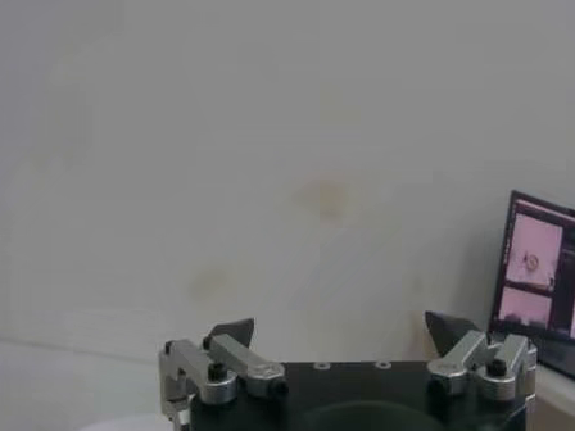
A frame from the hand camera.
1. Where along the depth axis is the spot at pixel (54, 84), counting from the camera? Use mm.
630 mm
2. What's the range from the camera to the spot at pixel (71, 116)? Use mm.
635 mm
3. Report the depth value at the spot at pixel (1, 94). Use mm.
618 mm
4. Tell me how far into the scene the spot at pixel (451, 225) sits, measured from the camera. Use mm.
751 mm
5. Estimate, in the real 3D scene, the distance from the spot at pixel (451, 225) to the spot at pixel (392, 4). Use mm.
397 mm
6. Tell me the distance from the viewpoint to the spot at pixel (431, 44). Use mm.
730 mm
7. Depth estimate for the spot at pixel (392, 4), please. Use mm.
715 mm
